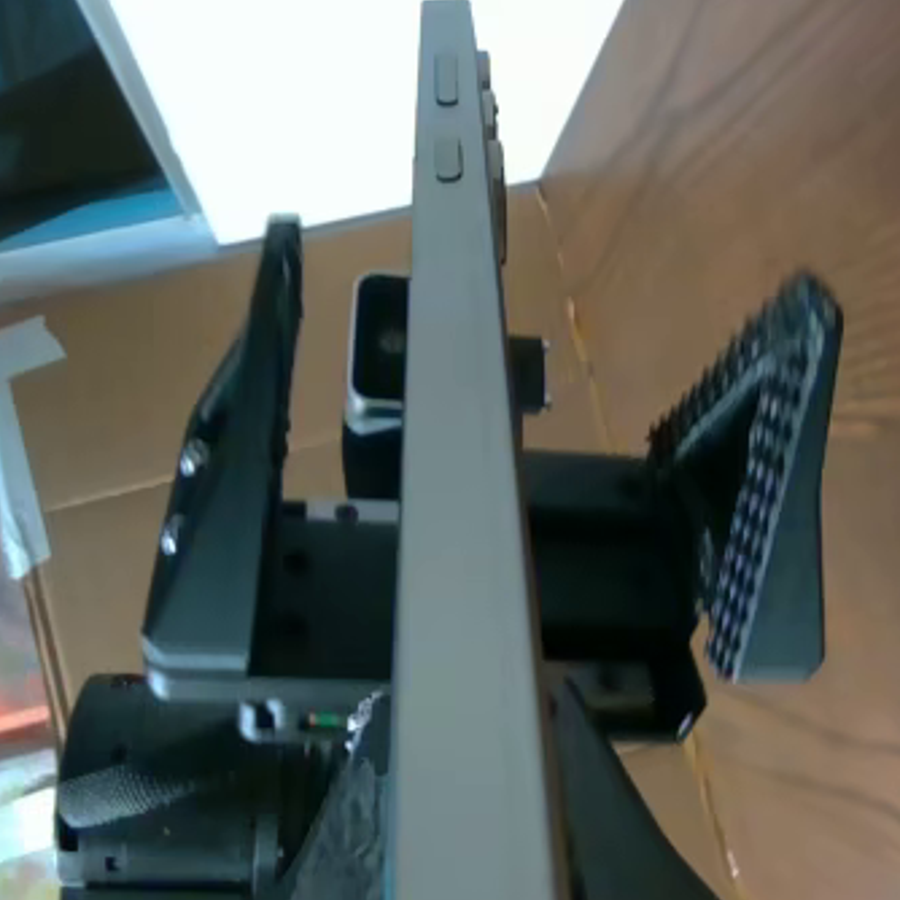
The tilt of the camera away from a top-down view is 83 degrees.
